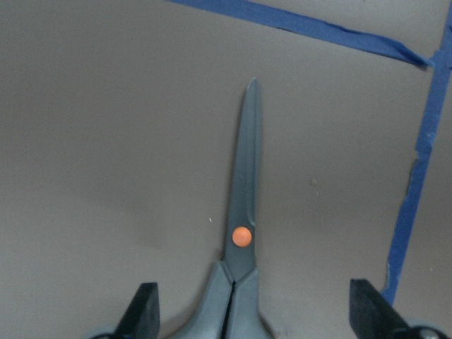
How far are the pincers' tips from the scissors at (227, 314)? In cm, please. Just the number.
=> 2.7
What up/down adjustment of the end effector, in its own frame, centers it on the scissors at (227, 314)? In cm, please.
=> down 2.1
